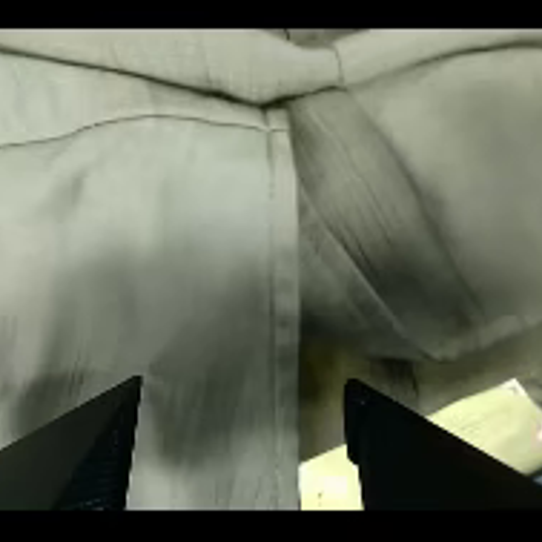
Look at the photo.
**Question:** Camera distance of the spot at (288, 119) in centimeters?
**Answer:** approximately 16.7 centimeters

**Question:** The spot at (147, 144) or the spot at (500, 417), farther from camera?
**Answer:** the spot at (500, 417)

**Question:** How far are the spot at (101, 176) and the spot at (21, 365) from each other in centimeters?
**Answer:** approximately 4.8 centimeters

